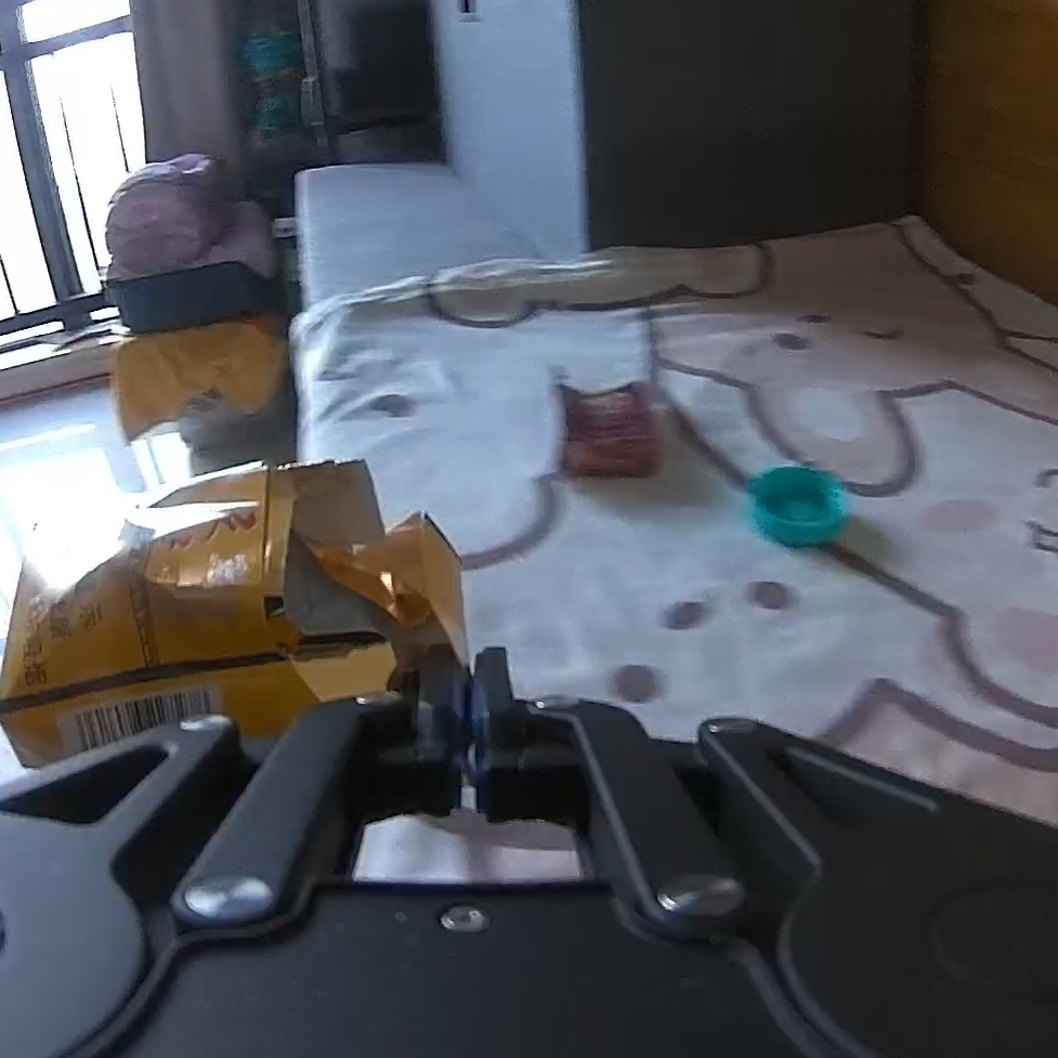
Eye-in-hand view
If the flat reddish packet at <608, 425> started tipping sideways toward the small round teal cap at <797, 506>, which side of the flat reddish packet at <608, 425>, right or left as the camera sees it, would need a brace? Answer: right
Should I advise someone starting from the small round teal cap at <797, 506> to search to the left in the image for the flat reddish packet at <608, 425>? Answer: yes
